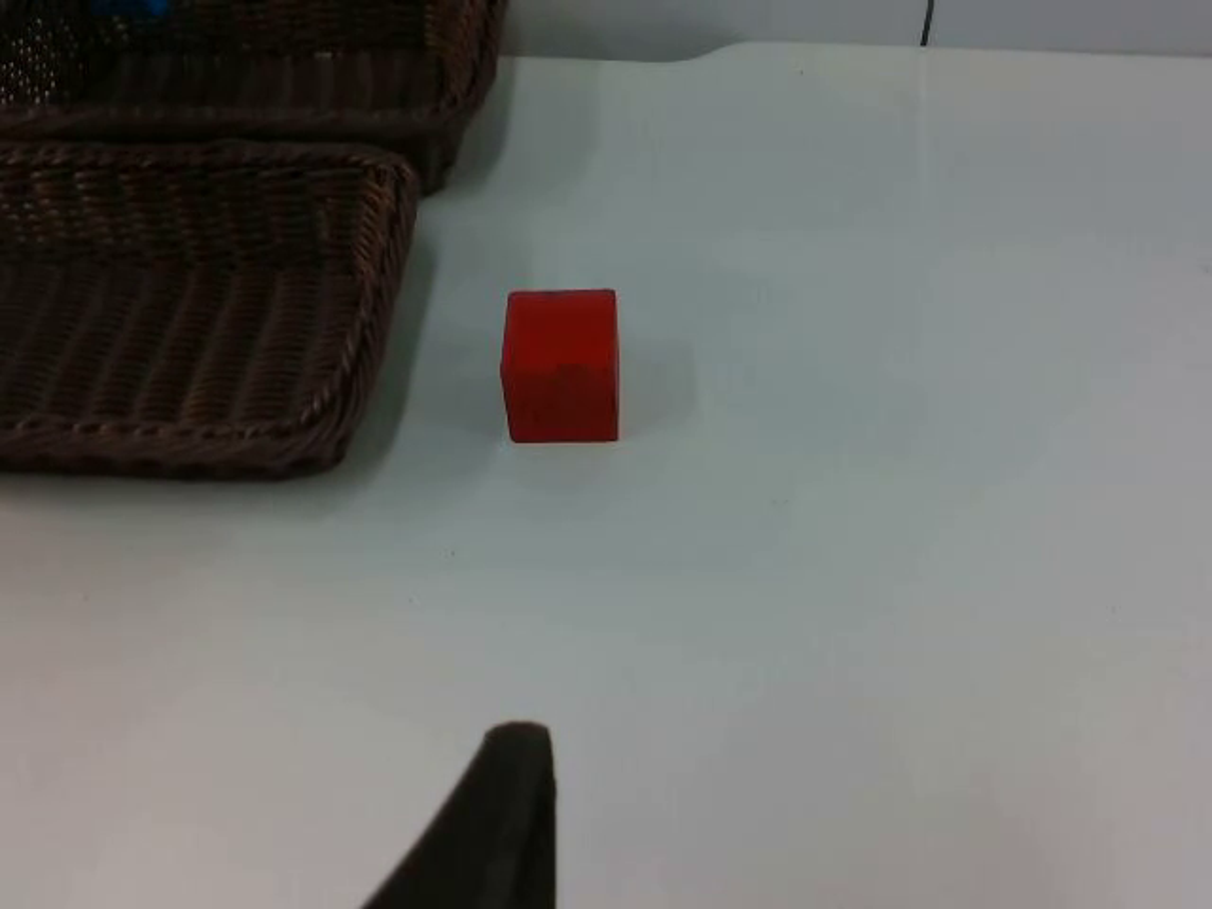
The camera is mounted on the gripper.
[request] teleop here, will the red cube at (561, 332) fit between the pads at 7 cm open? True or false?
[reply] True
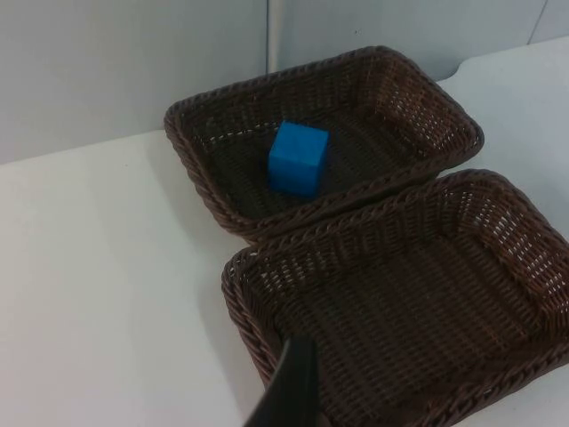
[request] teleop here, will the blue cube at (297, 155) fit between the pads at 8.7 cm open? True or false?
[reply] True
